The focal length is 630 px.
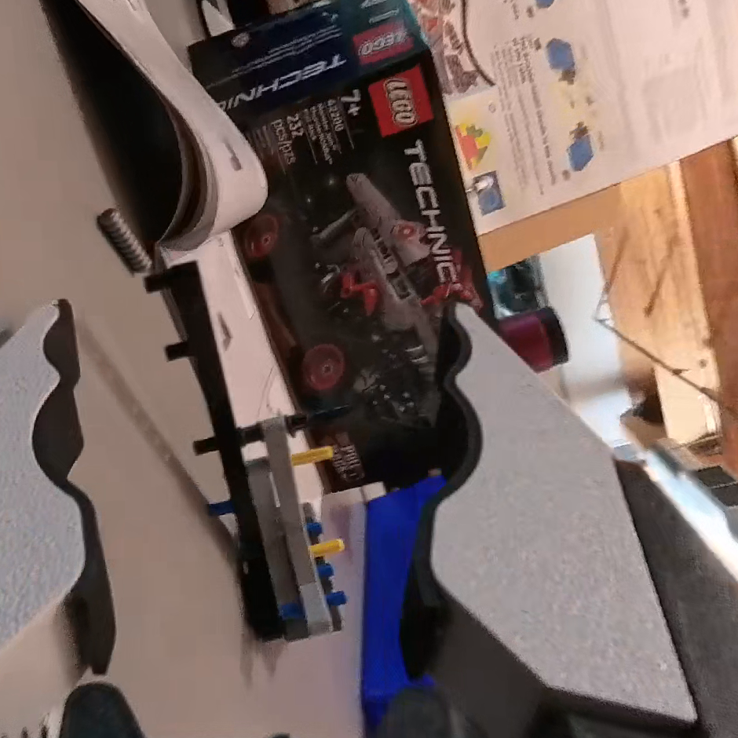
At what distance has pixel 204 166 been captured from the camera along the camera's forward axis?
0.223 metres

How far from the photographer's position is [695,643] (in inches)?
2.86

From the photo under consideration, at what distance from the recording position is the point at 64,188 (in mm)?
180

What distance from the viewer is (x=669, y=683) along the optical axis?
6.8cm

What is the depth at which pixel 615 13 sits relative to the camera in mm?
572

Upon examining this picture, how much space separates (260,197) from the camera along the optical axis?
13.13 inches

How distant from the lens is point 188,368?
245mm

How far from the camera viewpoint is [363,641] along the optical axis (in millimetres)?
427

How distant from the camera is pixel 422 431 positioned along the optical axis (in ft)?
1.473
